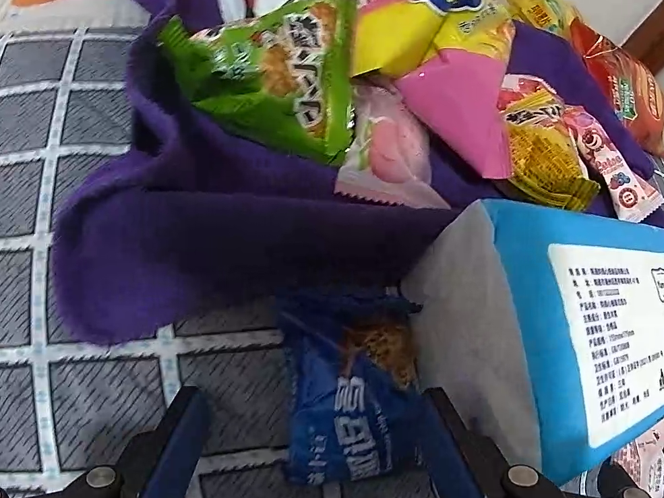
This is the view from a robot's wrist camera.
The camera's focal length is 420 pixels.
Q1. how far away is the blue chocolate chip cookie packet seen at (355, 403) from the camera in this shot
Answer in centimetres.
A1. 11.7 centimetres

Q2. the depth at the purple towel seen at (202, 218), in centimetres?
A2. 10.5 centimetres

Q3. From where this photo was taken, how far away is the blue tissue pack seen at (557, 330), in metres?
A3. 0.101 metres

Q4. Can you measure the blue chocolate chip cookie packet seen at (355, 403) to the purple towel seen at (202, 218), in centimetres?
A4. 6.7 centimetres

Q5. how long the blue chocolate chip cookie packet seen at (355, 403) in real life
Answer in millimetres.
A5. 60 millimetres

